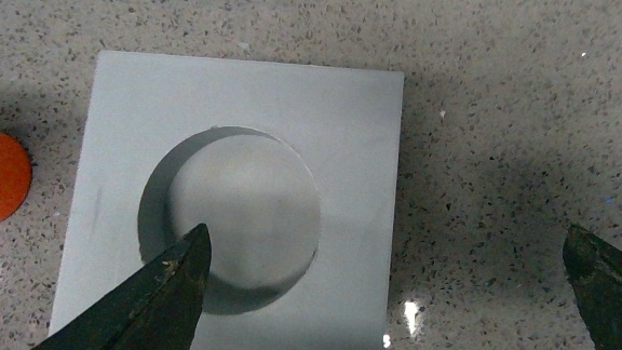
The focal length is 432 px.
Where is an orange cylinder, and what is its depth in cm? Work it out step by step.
Position in the image: (10, 179)
Edge pixels: (15, 138), (15, 212)
Apparent size = 212 − 138 = 74 px
Physical size ≈ 3.4 cm
Distance from the camera = focal length × physical size / apparent size = 432 × 3.4 / 74 = 19.8 cm
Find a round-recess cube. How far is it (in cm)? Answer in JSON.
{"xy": [343, 145], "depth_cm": 11.7}
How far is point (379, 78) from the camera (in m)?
0.120
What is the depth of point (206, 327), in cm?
11.2
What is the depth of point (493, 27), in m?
0.202
